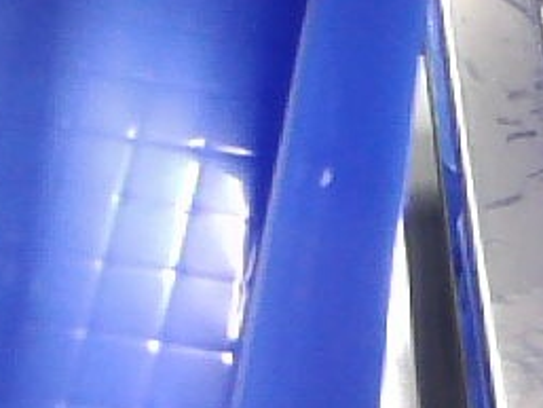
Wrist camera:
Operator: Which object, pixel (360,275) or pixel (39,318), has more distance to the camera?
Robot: I'd go with pixel (39,318).
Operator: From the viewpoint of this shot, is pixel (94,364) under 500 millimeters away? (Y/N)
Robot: Y.
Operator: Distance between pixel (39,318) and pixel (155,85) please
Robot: My estimate is 78 millimeters.
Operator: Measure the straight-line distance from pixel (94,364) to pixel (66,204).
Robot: Roughly 48 millimeters in a straight line.
